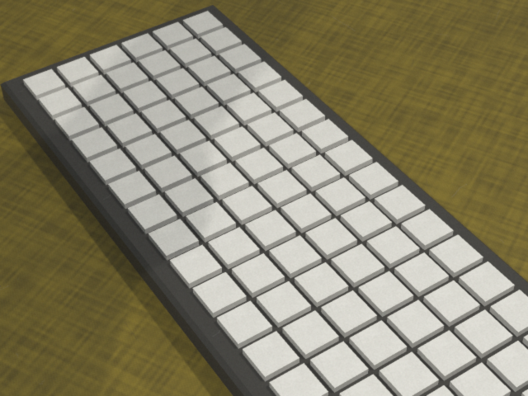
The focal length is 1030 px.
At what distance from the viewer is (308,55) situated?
57.2cm

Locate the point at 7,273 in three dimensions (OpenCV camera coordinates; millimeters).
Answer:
(-114, 34, 456)

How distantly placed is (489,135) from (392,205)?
0.301 ft

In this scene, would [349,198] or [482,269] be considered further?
[349,198]

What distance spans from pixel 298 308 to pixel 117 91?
172mm

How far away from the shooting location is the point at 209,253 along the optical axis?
0.438 meters

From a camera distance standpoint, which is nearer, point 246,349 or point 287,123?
point 246,349

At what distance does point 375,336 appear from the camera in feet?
1.329

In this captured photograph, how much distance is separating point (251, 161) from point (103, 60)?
11.2 cm

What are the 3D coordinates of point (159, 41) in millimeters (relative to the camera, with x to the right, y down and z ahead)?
(-56, -84, 555)

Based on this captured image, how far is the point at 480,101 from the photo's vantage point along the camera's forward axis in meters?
0.541

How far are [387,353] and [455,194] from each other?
4.67 inches

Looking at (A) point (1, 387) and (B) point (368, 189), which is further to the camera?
(B) point (368, 189)

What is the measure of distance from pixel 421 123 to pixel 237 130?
0.100 meters

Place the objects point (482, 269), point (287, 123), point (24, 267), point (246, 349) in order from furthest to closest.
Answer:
point (287, 123) → point (24, 267) → point (482, 269) → point (246, 349)

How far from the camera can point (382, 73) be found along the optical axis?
22.02 inches

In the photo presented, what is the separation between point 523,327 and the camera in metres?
0.408

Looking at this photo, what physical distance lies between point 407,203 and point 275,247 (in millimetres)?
64

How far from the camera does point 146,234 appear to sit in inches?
17.75

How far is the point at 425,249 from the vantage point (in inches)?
17.42

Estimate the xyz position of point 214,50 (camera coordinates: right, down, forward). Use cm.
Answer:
(-2.6, -7.8, 54.5)

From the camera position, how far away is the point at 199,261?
43.5 cm

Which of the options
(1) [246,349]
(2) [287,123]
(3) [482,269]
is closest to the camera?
(1) [246,349]
